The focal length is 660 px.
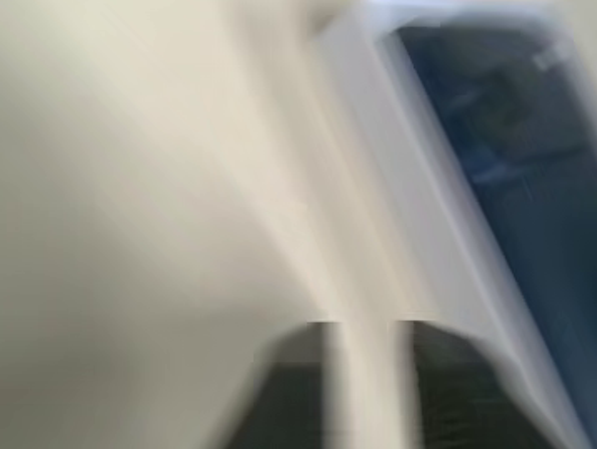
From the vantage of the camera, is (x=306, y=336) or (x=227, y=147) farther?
(x=227, y=147)

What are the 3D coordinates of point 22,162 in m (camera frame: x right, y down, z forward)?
(-0.044, -0.010, 0.107)

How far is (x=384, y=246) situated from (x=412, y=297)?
0.043 feet

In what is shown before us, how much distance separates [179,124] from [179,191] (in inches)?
0.57

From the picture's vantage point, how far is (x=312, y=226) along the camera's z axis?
13.7 cm

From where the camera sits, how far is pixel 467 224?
5.82 inches

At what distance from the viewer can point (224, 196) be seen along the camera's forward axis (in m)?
0.127

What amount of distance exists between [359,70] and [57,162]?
7.4 cm

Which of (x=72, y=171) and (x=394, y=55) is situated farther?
(x=394, y=55)

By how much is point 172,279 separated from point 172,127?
0.031 m

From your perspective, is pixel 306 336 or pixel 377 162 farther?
pixel 377 162

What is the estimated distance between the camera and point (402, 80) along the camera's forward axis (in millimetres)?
155

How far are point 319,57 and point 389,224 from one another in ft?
0.143

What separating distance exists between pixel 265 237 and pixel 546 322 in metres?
0.069

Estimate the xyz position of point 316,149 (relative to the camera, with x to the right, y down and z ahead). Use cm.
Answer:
(0.4, -1.6, 14.6)

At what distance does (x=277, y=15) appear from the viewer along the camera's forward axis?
157 millimetres

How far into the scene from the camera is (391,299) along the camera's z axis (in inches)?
5.52

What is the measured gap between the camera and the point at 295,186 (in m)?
0.139

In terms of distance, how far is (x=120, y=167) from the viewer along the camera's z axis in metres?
0.116

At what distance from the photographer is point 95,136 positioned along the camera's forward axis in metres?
0.116

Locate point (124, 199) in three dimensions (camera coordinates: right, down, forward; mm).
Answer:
(-30, -4, 114)
